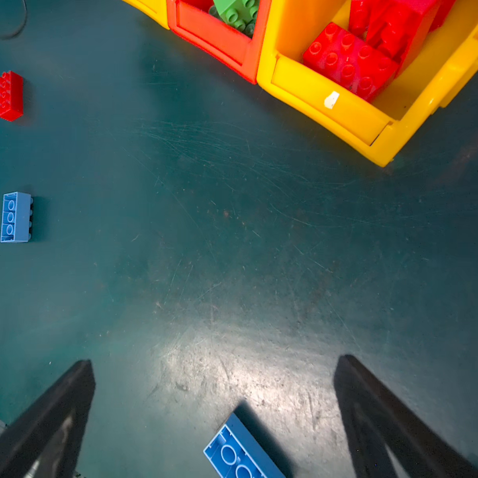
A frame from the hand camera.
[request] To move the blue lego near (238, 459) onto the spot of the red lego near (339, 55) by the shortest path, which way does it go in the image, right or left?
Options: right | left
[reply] right
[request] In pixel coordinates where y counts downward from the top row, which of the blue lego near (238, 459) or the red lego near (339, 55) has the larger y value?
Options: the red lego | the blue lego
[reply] the blue lego
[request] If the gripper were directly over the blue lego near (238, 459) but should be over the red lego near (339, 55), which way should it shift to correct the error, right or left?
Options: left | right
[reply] right
